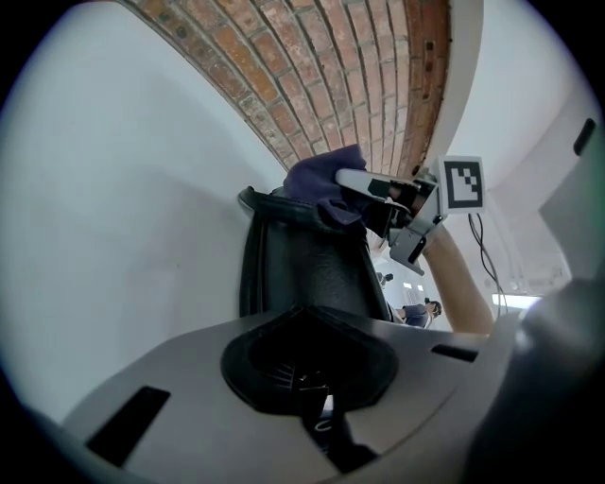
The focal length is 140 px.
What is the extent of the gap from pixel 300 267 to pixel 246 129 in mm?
403

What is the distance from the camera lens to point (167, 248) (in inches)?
3.61

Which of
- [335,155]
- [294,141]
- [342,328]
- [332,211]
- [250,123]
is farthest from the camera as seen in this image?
[294,141]

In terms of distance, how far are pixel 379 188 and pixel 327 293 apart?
0.136 m

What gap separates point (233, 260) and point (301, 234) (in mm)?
84

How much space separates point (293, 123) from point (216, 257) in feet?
1.486

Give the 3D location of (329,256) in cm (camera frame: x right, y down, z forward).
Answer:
(3.0, 1.9, 15.1)

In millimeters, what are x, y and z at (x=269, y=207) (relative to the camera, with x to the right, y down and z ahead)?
(-38, -38, 168)

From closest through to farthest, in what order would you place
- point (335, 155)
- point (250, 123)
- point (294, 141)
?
1. point (335, 155)
2. point (250, 123)
3. point (294, 141)

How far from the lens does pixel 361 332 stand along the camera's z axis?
6.6cm

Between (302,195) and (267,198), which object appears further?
(302,195)

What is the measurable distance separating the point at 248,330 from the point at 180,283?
7.2cm

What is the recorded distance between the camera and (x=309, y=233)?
0.165 meters

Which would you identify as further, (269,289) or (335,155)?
(335,155)

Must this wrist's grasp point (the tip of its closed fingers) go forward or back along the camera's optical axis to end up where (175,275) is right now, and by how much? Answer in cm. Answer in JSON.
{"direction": "back", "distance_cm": 1.9}

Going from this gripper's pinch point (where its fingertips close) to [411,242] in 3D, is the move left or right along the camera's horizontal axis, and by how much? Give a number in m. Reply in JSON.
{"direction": "right", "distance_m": 0.135}

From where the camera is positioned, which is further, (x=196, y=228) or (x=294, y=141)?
(x=294, y=141)

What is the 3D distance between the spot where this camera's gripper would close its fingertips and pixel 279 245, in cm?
7.5

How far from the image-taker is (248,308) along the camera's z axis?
0.130 metres

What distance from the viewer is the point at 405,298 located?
2807 mm

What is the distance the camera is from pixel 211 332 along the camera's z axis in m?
0.066

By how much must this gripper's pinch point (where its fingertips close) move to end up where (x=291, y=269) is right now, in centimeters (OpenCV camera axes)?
(-1.7, -2.3, 2.8)

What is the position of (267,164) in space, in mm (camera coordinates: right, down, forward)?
(-99, -218, 380)

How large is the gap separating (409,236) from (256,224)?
203 mm

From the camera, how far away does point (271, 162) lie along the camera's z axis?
425mm

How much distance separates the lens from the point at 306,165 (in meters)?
0.193

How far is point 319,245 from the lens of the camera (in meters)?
0.158
